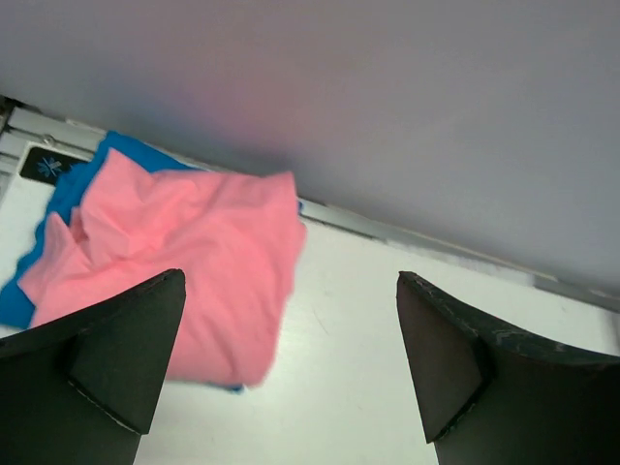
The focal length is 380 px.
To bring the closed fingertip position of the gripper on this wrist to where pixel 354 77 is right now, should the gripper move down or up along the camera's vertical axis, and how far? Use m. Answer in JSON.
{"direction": "up", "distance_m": 0.137}

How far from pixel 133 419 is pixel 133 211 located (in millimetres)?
246

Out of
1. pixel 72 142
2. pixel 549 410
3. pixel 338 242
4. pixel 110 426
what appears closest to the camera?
pixel 549 410

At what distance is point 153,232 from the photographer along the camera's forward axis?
327mm

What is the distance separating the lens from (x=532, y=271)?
0.633 metres

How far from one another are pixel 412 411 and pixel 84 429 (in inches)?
17.41

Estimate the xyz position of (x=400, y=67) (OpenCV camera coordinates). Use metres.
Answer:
(0.071, -0.122, 0.273)

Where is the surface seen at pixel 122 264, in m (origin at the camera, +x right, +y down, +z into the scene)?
(-0.147, 0.023, 0.308)

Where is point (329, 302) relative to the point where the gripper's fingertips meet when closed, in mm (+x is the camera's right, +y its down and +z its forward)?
(37, 61, 297)

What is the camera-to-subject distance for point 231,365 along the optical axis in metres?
0.334

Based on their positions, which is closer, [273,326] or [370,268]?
[273,326]

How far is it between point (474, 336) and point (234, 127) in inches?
12.87

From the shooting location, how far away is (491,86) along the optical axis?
279mm

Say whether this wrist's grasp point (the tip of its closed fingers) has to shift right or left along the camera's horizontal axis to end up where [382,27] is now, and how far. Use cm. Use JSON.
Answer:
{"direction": "right", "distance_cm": 5.7}

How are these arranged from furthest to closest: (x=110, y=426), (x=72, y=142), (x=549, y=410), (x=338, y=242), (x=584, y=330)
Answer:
(x=584, y=330)
(x=338, y=242)
(x=72, y=142)
(x=110, y=426)
(x=549, y=410)

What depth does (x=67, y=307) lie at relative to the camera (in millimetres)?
283

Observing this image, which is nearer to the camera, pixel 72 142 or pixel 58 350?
pixel 58 350

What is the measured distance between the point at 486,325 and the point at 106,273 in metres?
0.290

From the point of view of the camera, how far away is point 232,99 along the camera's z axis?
0.329m

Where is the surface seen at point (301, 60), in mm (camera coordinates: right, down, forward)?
(-1, -129, 278)

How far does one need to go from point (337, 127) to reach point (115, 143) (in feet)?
0.710

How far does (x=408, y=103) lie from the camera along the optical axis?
30.7 cm

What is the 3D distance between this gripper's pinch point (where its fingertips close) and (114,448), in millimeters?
78

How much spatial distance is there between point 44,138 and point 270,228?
0.806 ft

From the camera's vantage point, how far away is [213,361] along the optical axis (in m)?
0.328

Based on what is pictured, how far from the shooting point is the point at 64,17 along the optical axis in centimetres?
26.8

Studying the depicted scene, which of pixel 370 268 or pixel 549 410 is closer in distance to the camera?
pixel 549 410
